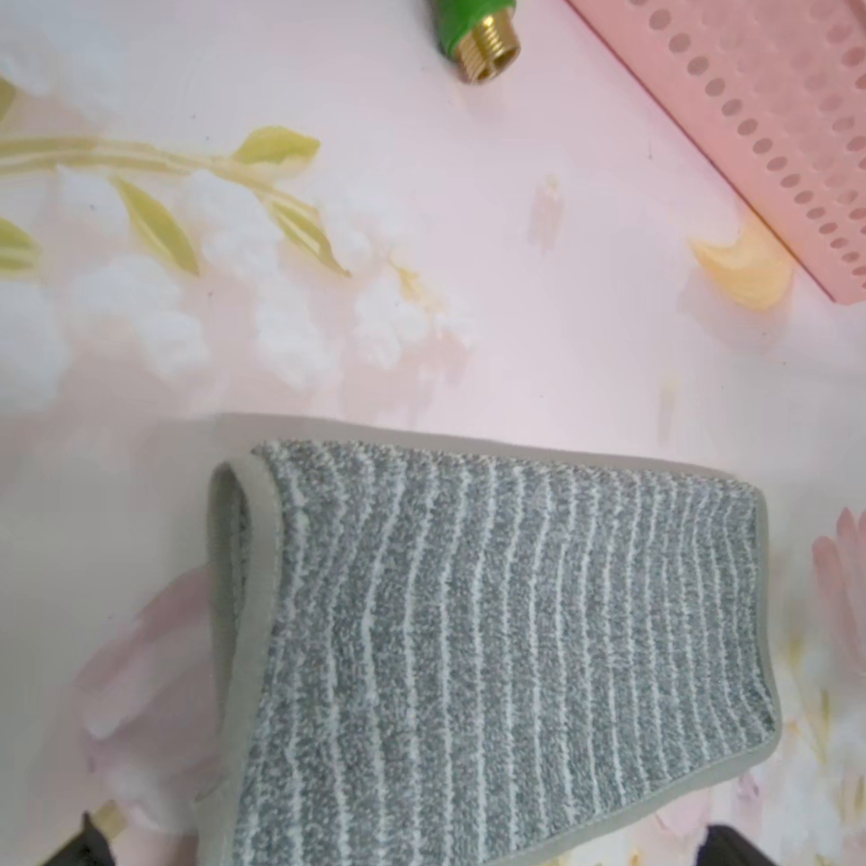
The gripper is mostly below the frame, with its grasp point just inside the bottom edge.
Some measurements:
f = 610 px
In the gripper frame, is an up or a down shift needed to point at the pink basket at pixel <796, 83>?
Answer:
up
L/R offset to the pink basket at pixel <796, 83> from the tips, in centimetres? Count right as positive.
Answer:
+17.8
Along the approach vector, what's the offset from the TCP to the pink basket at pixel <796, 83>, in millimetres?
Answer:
269
